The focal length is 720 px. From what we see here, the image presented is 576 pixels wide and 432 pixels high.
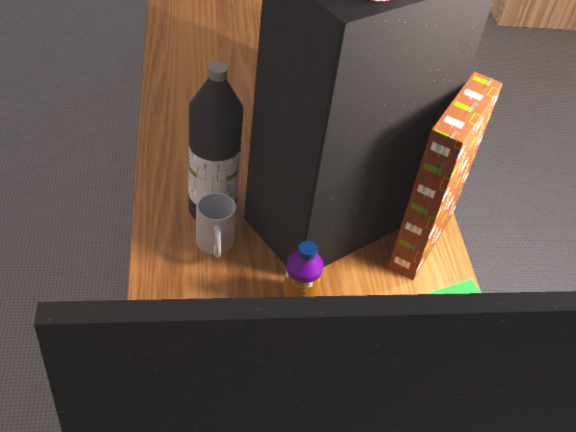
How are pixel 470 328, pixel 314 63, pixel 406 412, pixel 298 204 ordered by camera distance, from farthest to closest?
pixel 298 204 → pixel 314 63 → pixel 406 412 → pixel 470 328

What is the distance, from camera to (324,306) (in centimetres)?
55.1

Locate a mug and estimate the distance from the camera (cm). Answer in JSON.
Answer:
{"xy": [215, 230], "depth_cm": 120.6}

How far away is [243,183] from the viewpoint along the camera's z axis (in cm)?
140.0

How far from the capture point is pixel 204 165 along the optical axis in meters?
1.214

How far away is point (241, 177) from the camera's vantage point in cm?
141.2

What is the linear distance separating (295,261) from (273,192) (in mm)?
132

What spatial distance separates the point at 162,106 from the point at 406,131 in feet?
2.004

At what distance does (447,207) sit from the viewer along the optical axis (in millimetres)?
1245

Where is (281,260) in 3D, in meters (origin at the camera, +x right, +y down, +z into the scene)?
(-0.011, 0.078, 1.270)

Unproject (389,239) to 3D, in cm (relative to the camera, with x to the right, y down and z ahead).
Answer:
(19.1, 4.4, 133.6)

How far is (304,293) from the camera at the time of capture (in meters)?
1.166

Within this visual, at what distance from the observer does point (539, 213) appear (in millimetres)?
2390

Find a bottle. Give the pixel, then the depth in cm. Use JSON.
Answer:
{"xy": [214, 138], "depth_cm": 116.9}

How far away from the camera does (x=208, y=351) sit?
22.15 inches

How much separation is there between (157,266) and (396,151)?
0.450 metres

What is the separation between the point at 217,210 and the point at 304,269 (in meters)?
0.229

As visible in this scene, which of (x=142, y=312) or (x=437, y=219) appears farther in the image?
(x=437, y=219)

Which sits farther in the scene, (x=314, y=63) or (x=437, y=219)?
(x=437, y=219)

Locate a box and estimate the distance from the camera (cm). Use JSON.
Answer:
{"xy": [443, 172], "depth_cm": 109.0}
